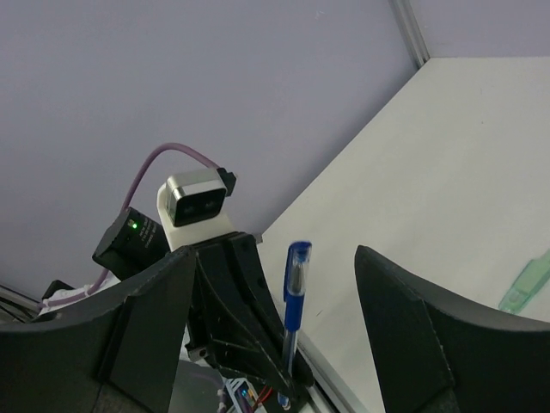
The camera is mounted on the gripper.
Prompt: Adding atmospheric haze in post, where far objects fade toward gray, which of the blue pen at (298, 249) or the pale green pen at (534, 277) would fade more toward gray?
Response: The pale green pen

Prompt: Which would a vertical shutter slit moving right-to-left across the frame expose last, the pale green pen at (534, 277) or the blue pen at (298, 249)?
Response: The blue pen

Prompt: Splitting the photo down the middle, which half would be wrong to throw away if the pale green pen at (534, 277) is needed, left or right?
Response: Right

